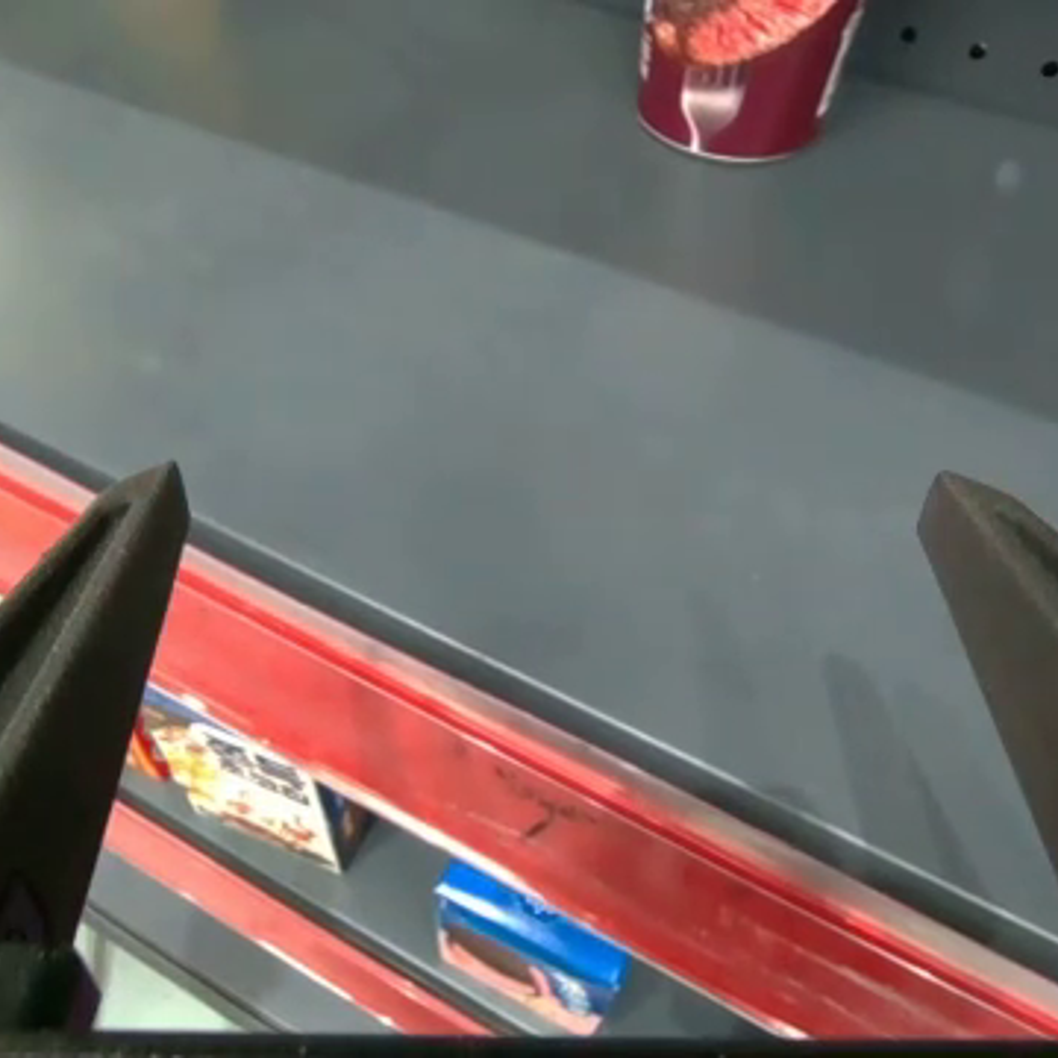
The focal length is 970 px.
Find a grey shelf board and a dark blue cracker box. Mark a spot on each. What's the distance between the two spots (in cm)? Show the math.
Grey shelf board: at (559, 380), depth ≈ 29.8 cm
Dark blue cracker box: at (512, 941), depth ≈ 47.8 cm
Offset in the image plane ≈ 25.3 cm
Depth offset = 47.8 − 29.8 = 18.0 cm
Distance = √(offset in the image plane² + depth offset²) = √(25.3² + 18.0²) = 31.0 cm
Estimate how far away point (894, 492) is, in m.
0.275
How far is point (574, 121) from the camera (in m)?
0.385
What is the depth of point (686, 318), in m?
0.317
